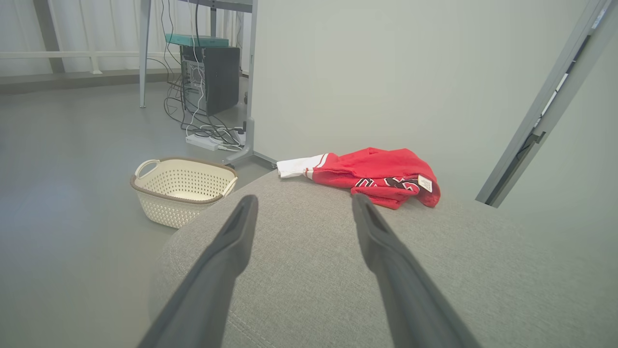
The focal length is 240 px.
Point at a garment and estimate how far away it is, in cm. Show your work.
Position in the image: (381, 176)
Edge pixels: (279, 175), (437, 179)
Size in pixels = sqrt((437 - 279)^2 + (179 - 175)^2) = 158 px
Actual size: about 28.0 cm
Depth = focal length * actual size / size in pixels = 240 * 28.0 / 158 = 42.5 cm
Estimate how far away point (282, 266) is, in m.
0.28
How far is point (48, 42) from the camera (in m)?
1.72
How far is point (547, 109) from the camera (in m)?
0.60
